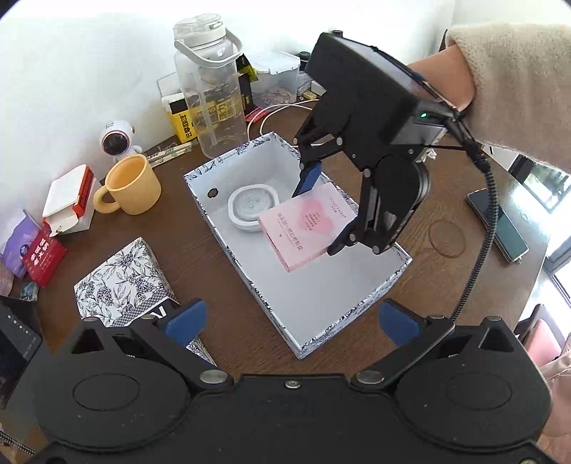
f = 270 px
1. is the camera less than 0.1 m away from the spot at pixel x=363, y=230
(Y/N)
N.
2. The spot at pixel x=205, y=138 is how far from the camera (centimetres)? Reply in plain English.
The spot at pixel x=205, y=138 is at a depth of 45.5 cm.
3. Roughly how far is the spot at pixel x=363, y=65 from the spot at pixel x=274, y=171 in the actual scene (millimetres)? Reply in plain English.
distance from the spot at pixel x=363, y=65 to the spot at pixel x=274, y=171 is roughly 338 mm
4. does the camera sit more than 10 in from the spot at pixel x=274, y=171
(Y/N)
Y.
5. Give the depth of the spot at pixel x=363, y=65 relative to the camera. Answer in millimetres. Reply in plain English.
The z-distance from the camera to the spot at pixel x=363, y=65 is 112 mm.
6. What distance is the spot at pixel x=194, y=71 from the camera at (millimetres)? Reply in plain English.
The estimated depth of the spot at pixel x=194, y=71 from the camera is 340 mm.
